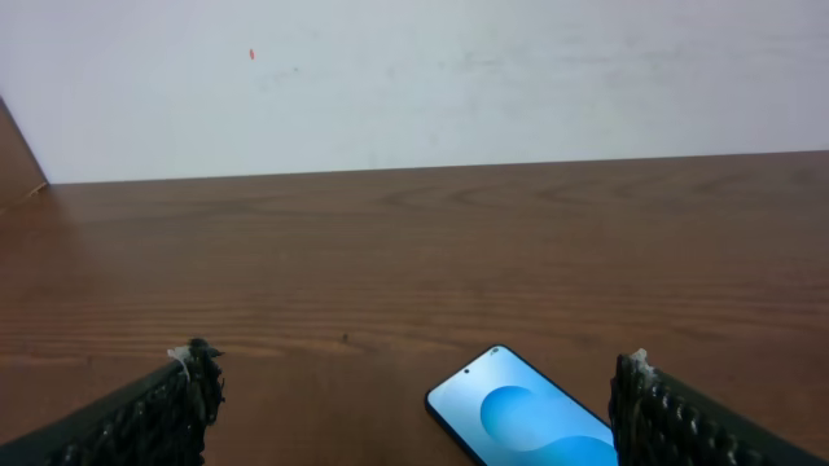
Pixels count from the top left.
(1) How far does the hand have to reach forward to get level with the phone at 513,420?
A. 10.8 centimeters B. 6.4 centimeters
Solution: A.
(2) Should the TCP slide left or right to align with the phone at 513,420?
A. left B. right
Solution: B.
